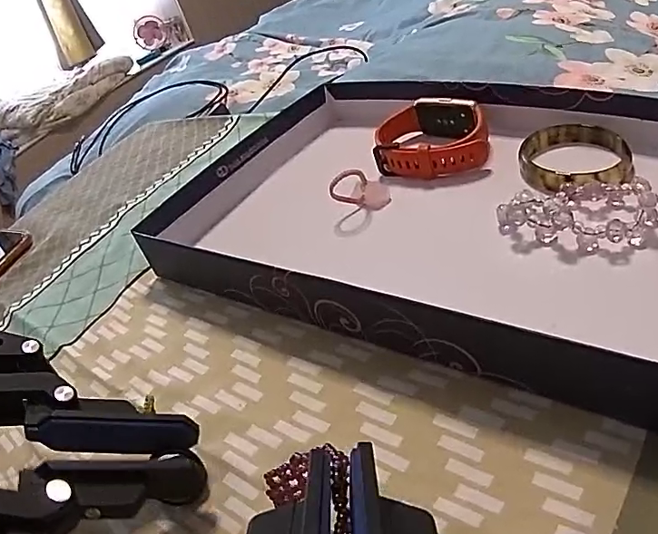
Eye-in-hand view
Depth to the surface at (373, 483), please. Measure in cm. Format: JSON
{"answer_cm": 10.0}

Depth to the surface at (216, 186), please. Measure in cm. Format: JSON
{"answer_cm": 33.6}

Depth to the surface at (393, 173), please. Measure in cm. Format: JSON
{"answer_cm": 31.5}

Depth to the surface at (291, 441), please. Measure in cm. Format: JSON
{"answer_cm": 19.4}

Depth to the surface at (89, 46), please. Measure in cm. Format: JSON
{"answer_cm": 230.1}

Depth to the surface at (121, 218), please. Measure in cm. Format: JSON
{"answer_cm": 39.5}

